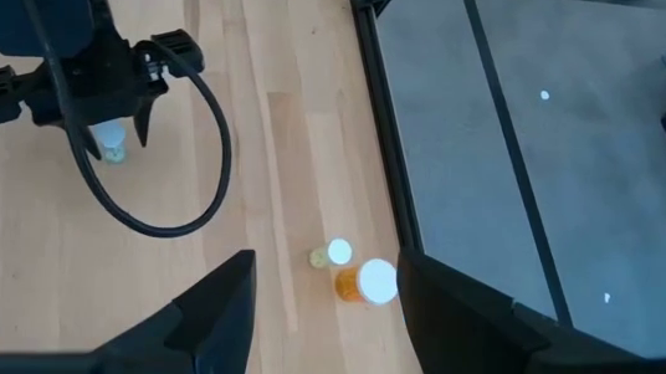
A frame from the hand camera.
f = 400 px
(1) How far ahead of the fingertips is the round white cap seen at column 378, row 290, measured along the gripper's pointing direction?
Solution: 10.1 inches.
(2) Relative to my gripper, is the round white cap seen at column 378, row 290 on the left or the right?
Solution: Right.
